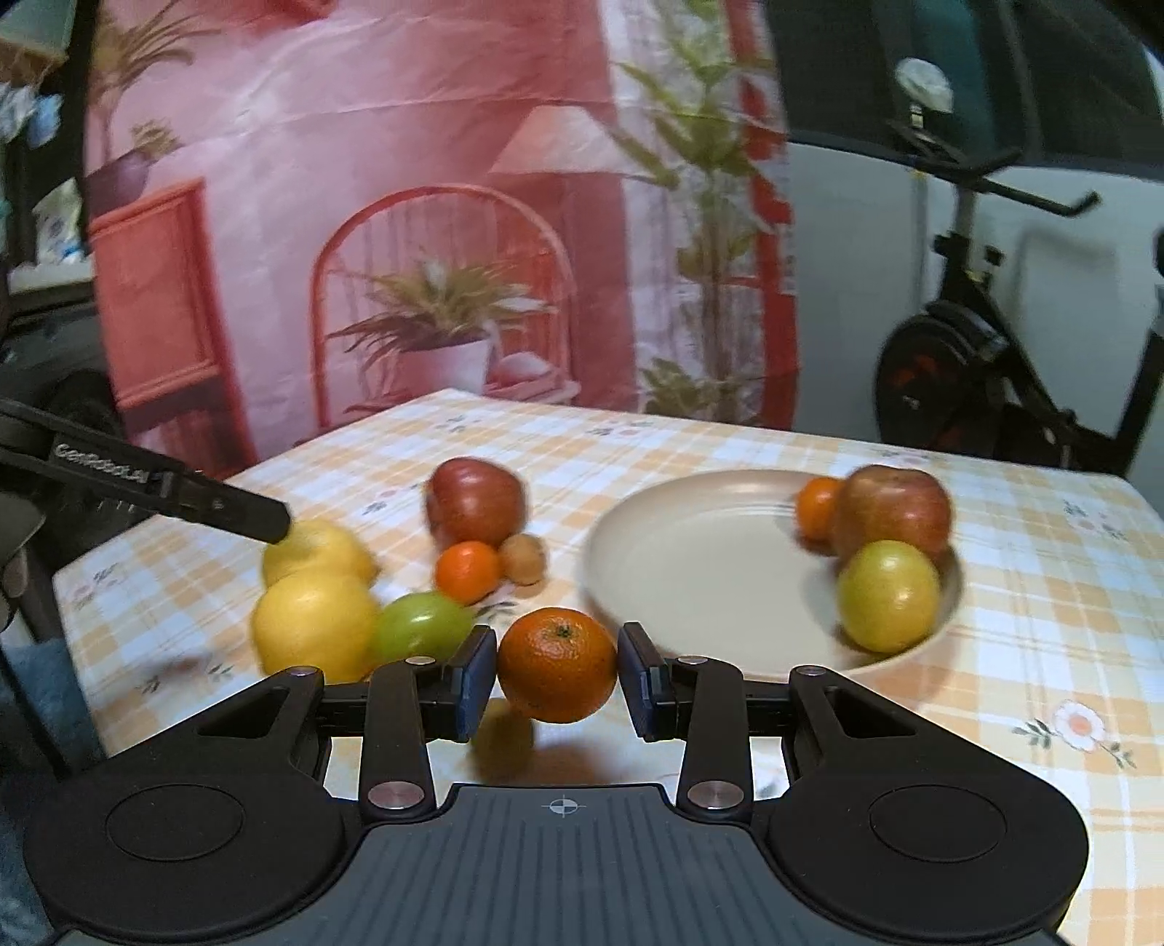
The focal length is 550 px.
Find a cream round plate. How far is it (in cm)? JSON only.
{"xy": [698, 574], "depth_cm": 27.5}
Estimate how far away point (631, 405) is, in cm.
94.0
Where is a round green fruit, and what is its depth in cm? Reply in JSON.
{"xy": [422, 625], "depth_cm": 20.1}
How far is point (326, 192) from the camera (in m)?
0.62
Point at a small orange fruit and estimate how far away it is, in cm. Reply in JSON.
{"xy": [816, 509], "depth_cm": 27.7}
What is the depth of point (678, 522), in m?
0.32
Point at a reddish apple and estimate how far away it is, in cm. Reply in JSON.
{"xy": [893, 509], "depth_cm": 21.3}
